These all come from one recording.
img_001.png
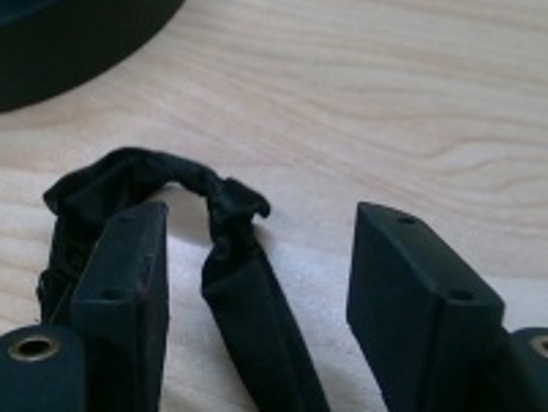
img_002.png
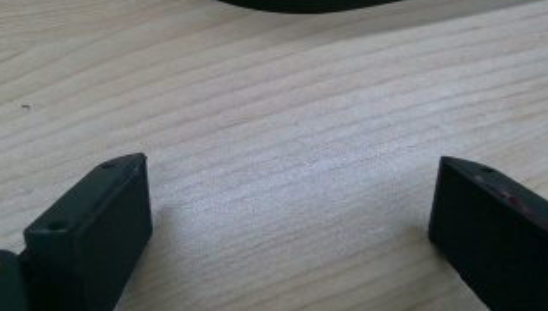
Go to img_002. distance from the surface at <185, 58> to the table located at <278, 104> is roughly 3.8 centimetres
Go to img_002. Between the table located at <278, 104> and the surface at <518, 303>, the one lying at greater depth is the table located at <278, 104>.
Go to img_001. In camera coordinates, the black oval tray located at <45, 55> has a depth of 16.0 centimetres.
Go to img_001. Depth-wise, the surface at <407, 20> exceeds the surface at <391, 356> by 9.6 centimetres.
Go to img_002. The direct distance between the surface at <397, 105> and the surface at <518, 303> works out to 7.4 centimetres.
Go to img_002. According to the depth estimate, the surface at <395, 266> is 10.5 centimetres from the camera.
